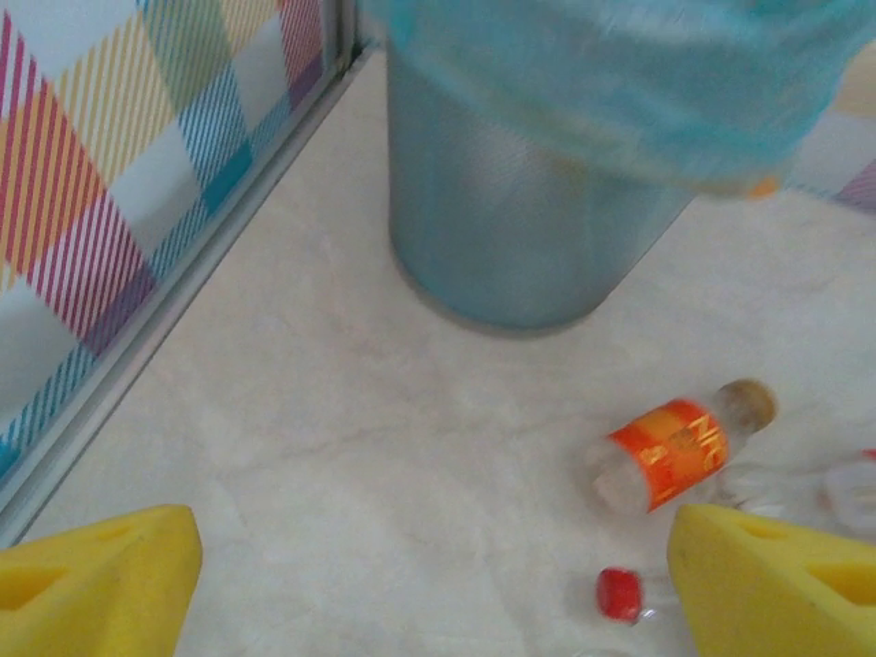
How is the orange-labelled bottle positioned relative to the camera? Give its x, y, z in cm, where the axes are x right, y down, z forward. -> [16.4, 7.5, 35.4]
